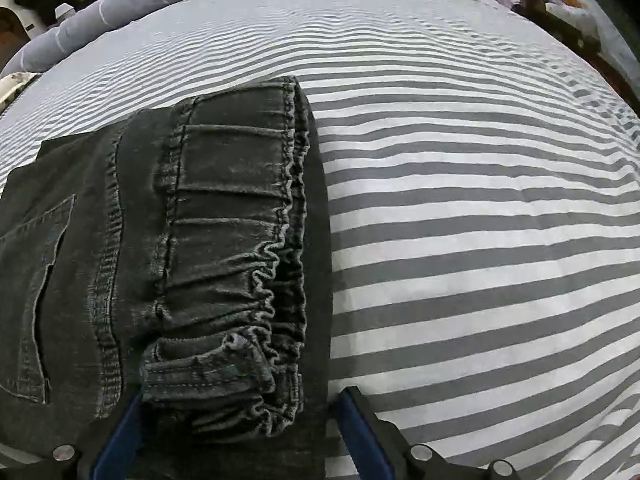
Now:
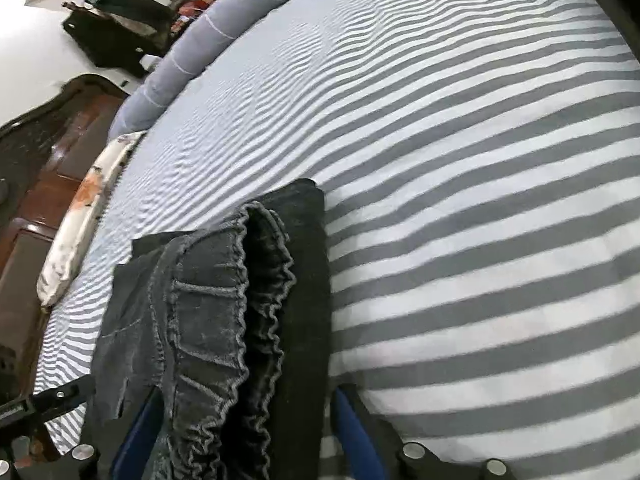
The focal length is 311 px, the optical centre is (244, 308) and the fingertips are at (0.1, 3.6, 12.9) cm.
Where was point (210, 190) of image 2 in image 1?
[148, 104]
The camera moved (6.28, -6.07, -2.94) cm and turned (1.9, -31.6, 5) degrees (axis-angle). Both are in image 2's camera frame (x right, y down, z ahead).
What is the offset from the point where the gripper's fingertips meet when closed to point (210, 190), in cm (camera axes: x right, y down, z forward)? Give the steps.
In image 1: (148, 104)
Lens distortion: too large to triangulate
Depth by eye ≈ 27.4 cm
Right of the camera ≈ -3.2 cm
Down from the camera ≈ -11.0 cm
Offset = (right, down, depth) - fingertips = (-3.2, -11.0, 27.4) - (0.1, 3.6, 12.9) = (-3.3, -14.6, 14.5) cm
Between the fingers? no
